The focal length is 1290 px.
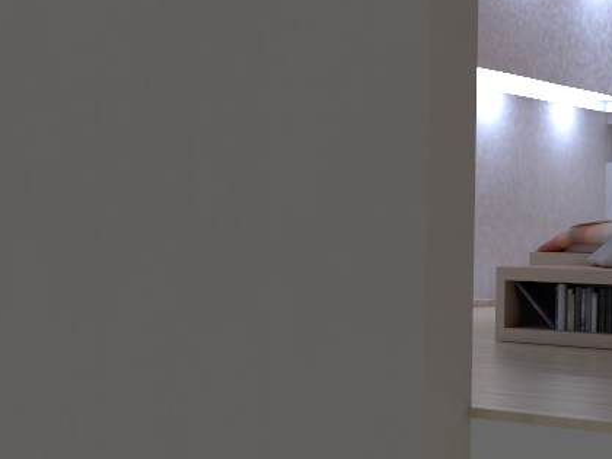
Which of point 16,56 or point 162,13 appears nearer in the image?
point 162,13

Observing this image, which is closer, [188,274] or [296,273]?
[296,273]

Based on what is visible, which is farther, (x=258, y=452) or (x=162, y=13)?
(x=162, y=13)

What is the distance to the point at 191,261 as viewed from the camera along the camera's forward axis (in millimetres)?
3598

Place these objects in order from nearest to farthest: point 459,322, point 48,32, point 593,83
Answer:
point 459,322 < point 48,32 < point 593,83

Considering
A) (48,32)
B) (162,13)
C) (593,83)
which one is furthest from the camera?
(593,83)

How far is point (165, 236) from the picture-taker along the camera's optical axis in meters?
3.67

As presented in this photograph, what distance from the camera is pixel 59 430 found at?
3939mm

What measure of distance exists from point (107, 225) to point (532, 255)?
8.54 feet

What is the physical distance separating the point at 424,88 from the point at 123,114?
1056 mm

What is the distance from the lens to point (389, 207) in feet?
10.4

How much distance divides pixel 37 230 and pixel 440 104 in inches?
58.0

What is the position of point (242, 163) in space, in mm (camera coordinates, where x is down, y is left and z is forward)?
(-176, 168, 3484)

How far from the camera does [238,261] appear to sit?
3.49m

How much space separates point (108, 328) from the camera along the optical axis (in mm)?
3808

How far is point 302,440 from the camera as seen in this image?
3339 millimetres

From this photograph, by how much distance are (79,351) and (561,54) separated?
487cm

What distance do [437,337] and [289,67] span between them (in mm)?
813

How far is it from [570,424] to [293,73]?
114 cm

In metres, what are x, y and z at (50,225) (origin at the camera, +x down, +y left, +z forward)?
(-0.01, 0.77, 3.98)

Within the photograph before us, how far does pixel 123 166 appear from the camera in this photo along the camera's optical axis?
378 cm

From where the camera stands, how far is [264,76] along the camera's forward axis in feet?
11.3

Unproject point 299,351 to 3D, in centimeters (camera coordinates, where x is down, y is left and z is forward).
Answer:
(32, 2, 335)
